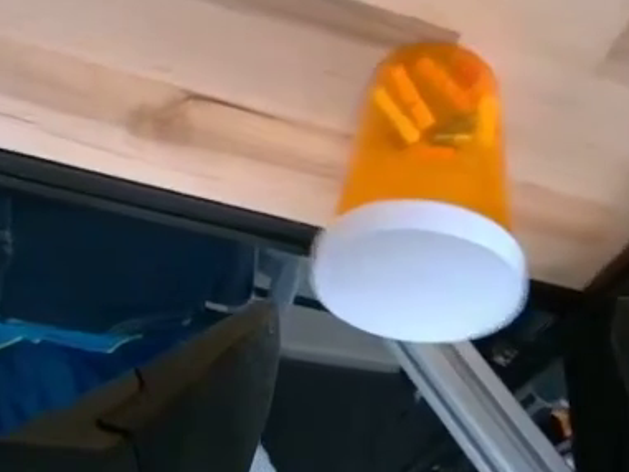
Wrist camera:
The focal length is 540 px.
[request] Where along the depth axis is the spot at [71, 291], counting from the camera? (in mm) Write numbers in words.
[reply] seven hundred seventy millimetres
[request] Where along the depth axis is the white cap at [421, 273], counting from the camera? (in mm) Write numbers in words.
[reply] one hundred thirteen millimetres
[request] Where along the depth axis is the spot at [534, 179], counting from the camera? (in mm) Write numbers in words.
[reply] one hundred eighty-two millimetres
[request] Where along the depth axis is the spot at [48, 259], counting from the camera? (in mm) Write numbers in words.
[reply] seven hundred twenty millimetres
